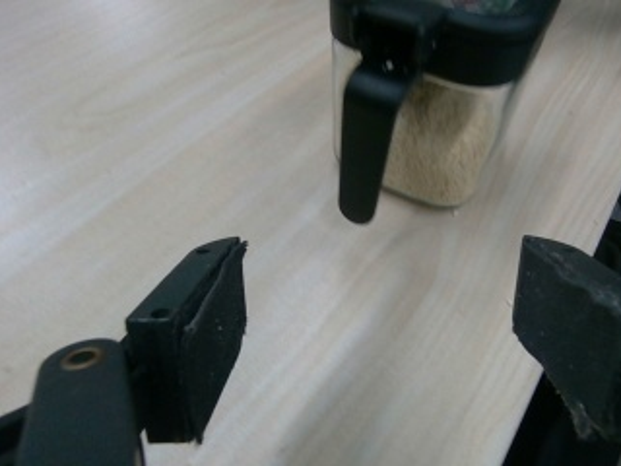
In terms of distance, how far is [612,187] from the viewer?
0.640ft

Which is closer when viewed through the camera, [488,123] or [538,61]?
[488,123]

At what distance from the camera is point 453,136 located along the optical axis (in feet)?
0.553

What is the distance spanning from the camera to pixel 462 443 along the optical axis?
13.5cm

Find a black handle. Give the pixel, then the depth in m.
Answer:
[369, 146], 0.141 m

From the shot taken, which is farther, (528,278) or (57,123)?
(57,123)

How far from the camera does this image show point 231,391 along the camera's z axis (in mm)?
149

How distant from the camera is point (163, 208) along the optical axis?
199 millimetres

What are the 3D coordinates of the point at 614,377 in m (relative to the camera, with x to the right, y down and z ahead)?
(0.049, 0.024, 0.064)

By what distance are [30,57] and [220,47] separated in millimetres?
118

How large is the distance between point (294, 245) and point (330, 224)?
0.065ft

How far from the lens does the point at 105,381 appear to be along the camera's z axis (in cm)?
6.2

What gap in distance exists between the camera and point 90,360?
0.220 feet

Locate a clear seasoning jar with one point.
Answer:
[439, 117]

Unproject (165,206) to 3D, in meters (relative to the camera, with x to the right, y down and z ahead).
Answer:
(-0.066, -0.012, 0.200)

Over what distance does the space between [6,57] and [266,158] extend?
192mm

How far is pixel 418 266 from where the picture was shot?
0.575ft

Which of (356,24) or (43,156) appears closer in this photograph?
(356,24)

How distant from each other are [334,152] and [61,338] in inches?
5.65
